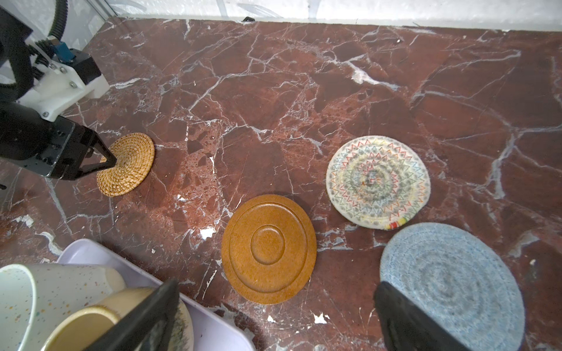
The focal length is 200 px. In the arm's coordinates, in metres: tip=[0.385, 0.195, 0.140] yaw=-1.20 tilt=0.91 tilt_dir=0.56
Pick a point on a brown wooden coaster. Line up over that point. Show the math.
Brown wooden coaster: at (268, 249)
Going straight down, the gripper lands at: (302, 281)
Error right in the image ≈ -0.037 m
Error up in the image ≈ 0.029 m
Image right, in the arm's axes = (cos(yaw), sin(yaw)) = (cos(-1.20), sin(-1.20)) = (0.362, -0.932)
Image up, in the arm's axes = (-sin(yaw), cos(yaw)) = (0.932, 0.362)
Move = error right · image right + error up · image up = -0.037 · (0.362, -0.932) + 0.029 · (0.932, 0.362) = (0.014, 0.045) m
Target = tip + move = (0.385, 0.195) + (0.014, 0.045) = (0.399, 0.240) m
Length of the move = √(0.014² + 0.045²) = 0.047 m
Lined up already (within 0.02 m)? 0.047 ≥ 0.02, so no
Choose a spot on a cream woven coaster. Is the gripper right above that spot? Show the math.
Cream woven coaster: at (378, 182)
Going straight down, the gripper lands at: (302, 281)
Error right in the image ≈ 0.090 m
Error up in the image ≈ 0.095 m
Image right, in the arm's axes = (cos(yaw), sin(yaw)) = (cos(-1.20), sin(-1.20)) = (0.362, -0.932)
Image up, in the arm's axes = (-sin(yaw), cos(yaw)) = (0.932, 0.362)
Move = error right · image right + error up · image up = 0.090 · (0.362, -0.932) + 0.095 · (0.932, 0.362) = (0.121, -0.049) m
Target = tip + move = (0.385, 0.195) + (0.121, -0.049) = (0.506, 0.146) m
Length of the move = √(0.121² + (-0.049)²) = 0.131 m
Lined up (within 0.02 m)? 0.131 ≥ 0.02, so no
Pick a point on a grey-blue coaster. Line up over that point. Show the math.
Grey-blue coaster: at (450, 285)
Going straight down, the gripper lands at: (302, 281)
Error right in the image ≈ 0.132 m
Error up in the image ≈ -0.002 m
Image right, in the arm's axes = (cos(yaw), sin(yaw)) = (cos(-1.20), sin(-1.20)) = (0.362, -0.932)
Image up, in the arm's axes = (-sin(yaw), cos(yaw)) = (0.932, 0.362)
Move = error right · image right + error up · image up = 0.132 · (0.362, -0.932) + (-0.002) · (0.932, 0.362) = (0.046, -0.124) m
Target = tip + move = (0.385, 0.195) + (0.046, -0.124) = (0.431, 0.071) m
Length of the move = √(0.046² + (-0.124)²) = 0.132 m
Lined up already (within 0.02 m)? 0.132 ≥ 0.02, so no
